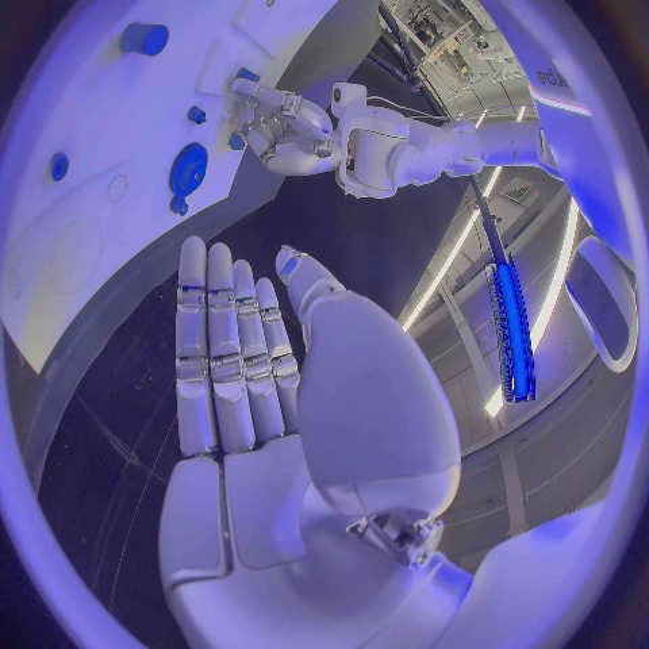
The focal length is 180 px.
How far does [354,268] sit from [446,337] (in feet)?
7.145

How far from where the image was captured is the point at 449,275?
259.2cm

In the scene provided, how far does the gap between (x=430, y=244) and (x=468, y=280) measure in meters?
2.111

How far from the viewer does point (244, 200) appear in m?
0.440

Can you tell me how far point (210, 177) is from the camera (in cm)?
23.8

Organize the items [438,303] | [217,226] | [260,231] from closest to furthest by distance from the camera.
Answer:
[217,226] → [260,231] → [438,303]

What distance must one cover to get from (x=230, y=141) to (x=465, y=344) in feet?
8.542

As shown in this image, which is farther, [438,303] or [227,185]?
[438,303]

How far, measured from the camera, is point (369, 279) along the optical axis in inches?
46.88

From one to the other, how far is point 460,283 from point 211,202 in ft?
11.414

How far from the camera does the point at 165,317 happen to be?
0.609m

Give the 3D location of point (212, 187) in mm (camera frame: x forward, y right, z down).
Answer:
(263, -192, -199)

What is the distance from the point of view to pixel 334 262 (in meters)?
1.117

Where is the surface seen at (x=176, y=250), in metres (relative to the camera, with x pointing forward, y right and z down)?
(0.269, -0.265, -0.110)

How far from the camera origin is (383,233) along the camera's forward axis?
110.2cm

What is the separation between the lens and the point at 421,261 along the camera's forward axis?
1191 mm

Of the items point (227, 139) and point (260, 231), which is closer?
point (227, 139)

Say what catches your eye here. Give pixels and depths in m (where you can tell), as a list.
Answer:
- knob [188, 168]: 0.160 m
- board [81, 230]
